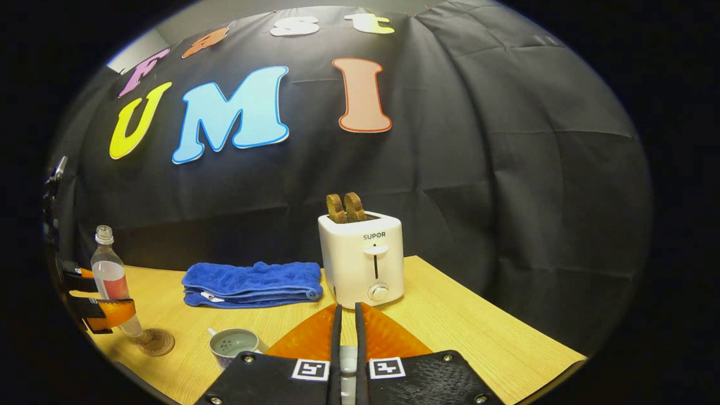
camera to the surface at (228, 150) distance pls
=> About 0.434 m from the camera.
Can you measure the surface at (427, 336) to the table near (447, 327)?
=> About 0.036 m, straight-line.
How much farther away does the surface at (259, 233) sit than the table near (447, 327)?
=> I'd say 0.253 m.
What's the camera's distance to the surface at (427, 336)?
=> It's roughly 0.204 m from the lens.
